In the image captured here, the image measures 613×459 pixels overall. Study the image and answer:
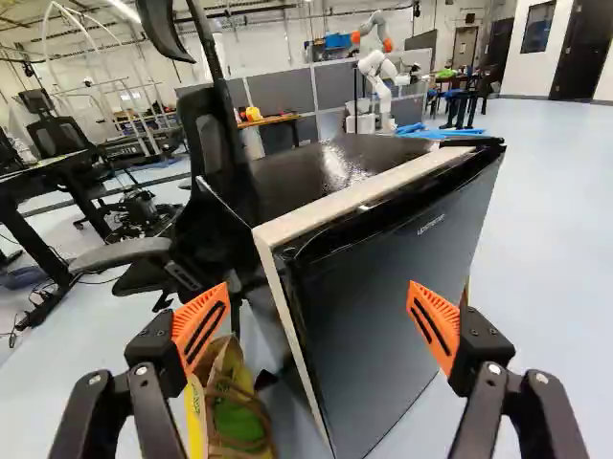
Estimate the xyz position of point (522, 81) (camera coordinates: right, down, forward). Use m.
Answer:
(5.352, -4.128, 5.721)

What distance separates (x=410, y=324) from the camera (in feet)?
1.46

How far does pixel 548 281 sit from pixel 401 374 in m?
1.08

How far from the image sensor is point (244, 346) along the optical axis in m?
1.02

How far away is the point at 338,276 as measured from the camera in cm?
25.2

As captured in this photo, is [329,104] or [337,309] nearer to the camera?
[337,309]

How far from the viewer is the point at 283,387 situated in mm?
855

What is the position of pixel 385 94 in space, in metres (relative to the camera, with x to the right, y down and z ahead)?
(0.734, -1.556, 2.409)

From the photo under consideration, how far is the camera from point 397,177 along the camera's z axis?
1.059ft

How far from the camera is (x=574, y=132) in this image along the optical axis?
9.913 ft

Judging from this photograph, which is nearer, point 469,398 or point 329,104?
point 469,398

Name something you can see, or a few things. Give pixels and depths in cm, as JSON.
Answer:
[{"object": "black office chair", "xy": [208, 143], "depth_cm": 63.4}]

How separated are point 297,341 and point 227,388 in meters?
0.55

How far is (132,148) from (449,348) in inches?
256.54

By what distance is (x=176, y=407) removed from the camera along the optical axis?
2.766ft

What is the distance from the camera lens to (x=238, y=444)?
58.5cm

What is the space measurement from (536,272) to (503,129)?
3618 millimetres

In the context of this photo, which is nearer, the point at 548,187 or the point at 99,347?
the point at 99,347
